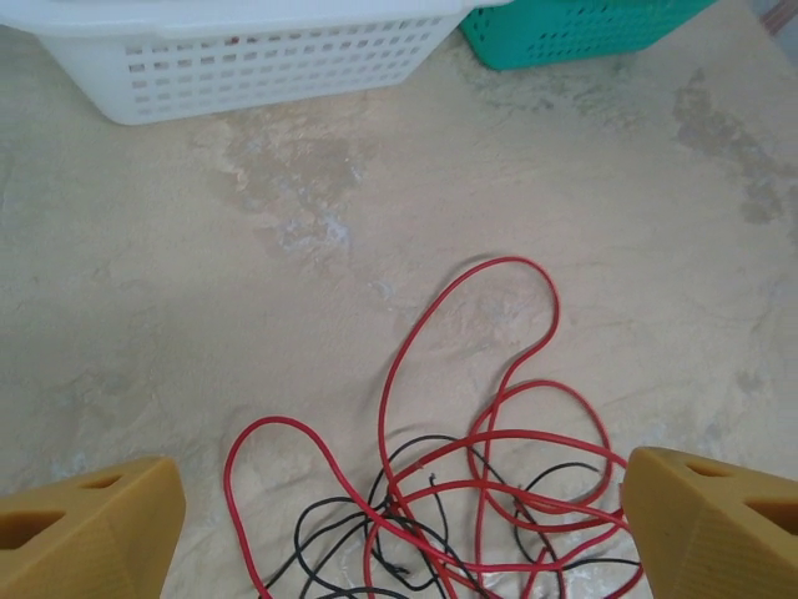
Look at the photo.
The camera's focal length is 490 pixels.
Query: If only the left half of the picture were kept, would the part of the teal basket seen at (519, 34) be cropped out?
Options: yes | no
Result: yes
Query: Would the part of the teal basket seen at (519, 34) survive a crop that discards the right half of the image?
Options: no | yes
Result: no
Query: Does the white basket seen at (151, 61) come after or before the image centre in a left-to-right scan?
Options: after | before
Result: before
